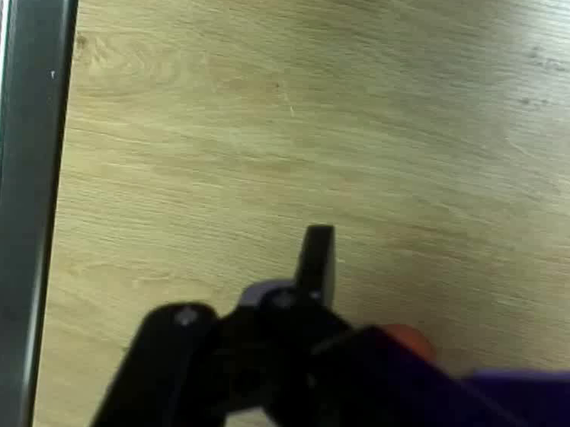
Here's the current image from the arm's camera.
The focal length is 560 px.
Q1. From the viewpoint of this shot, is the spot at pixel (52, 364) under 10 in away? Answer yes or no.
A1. No.

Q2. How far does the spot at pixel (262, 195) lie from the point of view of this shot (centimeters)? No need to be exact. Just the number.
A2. 41

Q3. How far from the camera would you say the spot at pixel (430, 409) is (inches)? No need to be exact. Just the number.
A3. 3

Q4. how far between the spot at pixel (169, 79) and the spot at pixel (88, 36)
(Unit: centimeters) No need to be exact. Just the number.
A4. 7

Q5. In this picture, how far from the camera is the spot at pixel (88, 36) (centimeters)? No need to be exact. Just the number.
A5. 43

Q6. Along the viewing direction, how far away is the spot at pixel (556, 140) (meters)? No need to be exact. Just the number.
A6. 0.33

